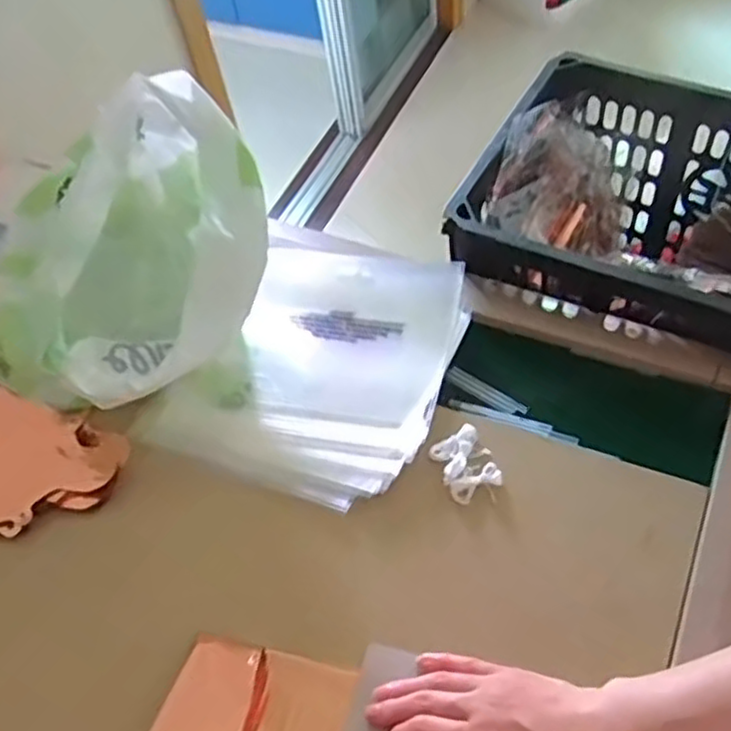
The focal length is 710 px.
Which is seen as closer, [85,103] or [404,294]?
[404,294]

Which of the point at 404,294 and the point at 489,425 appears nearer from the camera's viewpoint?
the point at 489,425

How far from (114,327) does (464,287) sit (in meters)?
0.307

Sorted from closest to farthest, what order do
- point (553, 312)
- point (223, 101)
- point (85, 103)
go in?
point (553, 312)
point (85, 103)
point (223, 101)

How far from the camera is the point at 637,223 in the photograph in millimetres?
913

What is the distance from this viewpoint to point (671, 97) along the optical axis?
30.79 inches

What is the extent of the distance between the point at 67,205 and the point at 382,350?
258mm

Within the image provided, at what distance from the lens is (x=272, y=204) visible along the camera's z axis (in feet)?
7.785

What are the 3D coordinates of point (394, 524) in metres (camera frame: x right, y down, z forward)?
(0.024, 0.125, 0.547)

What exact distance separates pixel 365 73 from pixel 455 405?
1821mm

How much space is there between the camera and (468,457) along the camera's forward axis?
1.848 feet

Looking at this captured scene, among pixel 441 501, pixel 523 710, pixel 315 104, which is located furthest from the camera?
pixel 315 104

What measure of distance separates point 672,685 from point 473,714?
0.122 meters

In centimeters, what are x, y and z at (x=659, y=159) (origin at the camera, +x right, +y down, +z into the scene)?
(34.6, -23.8, 83.4)

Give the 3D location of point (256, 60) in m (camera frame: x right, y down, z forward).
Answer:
(-0.300, -0.882, 2.340)

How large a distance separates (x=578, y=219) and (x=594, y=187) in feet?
0.176

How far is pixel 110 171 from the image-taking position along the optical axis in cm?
60.0

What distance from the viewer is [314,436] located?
1.923 feet

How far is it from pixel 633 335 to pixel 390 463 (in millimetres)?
265

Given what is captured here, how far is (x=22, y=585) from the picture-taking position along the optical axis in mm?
544

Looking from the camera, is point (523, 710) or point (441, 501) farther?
point (441, 501)

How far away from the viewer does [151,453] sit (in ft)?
1.990

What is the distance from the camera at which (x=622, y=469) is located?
0.555 m
